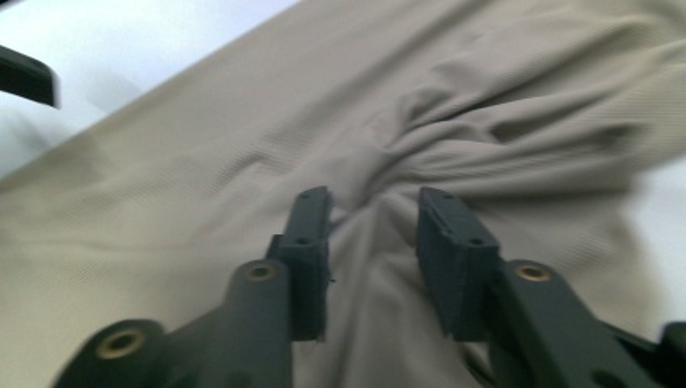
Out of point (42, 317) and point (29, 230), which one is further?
point (29, 230)

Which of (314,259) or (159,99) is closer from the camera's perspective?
(314,259)

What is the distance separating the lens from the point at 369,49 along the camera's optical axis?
0.22 meters

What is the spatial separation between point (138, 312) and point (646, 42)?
0.28m

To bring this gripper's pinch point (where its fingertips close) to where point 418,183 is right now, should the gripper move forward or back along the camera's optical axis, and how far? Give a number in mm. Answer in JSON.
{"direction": "forward", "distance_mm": 48}

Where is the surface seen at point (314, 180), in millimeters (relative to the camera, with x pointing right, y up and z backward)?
(-13, 6, -167)

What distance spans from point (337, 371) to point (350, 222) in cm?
6.0

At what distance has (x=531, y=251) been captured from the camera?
125 mm

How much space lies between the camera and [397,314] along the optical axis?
11.1cm

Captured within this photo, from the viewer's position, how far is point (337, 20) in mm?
249

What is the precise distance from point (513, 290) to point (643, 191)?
0.12m

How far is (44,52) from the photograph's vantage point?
0.29 m

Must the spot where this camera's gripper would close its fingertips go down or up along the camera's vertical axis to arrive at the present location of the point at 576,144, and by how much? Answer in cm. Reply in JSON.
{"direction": "up", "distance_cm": 2.8}

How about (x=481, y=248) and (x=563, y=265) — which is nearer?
(x=481, y=248)

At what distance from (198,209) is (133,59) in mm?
165

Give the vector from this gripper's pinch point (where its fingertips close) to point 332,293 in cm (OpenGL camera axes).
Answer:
(-1.2, -2.9, -1.3)

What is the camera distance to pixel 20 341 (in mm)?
151

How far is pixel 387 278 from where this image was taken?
0.402 ft

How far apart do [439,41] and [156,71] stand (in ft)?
0.64

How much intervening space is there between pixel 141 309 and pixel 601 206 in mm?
187

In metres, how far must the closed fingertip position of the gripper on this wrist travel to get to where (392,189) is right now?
0.05

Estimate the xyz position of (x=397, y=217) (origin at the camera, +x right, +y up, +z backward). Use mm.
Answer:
(22, -10, -142)

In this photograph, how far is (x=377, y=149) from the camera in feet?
0.54

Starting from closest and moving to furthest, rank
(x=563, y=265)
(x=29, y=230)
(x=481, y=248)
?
(x=481, y=248)
(x=563, y=265)
(x=29, y=230)

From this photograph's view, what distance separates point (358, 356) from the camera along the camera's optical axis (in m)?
0.10

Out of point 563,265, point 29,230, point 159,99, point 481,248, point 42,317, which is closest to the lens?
point 481,248

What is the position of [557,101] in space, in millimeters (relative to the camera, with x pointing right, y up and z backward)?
(103, 44, -167)
